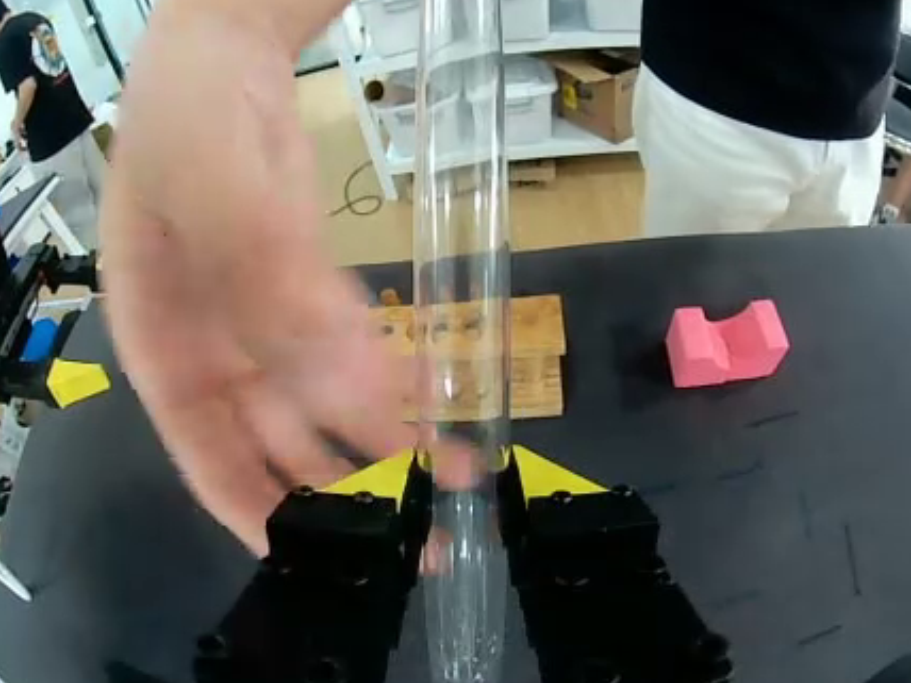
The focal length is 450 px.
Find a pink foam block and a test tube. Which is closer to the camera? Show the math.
Pink foam block: pixel (739, 347), depth ≈ 27.3 cm
Test tube: pixel (458, 92), depth ≈ 10.2 cm
Depths: 10.2 < 27.3
Answer: test tube
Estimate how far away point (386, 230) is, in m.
1.65
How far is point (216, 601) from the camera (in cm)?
21.8
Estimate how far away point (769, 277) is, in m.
0.33
